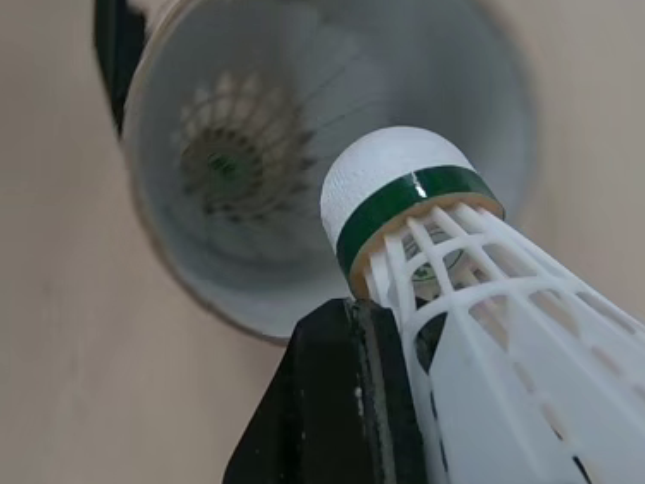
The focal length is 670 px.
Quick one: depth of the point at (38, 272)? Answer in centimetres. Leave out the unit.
20.7
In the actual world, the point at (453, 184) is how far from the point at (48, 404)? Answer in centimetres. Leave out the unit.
14.7
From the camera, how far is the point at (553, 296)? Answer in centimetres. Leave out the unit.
7.3
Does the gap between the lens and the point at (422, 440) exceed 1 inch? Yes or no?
yes
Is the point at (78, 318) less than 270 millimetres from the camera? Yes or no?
yes
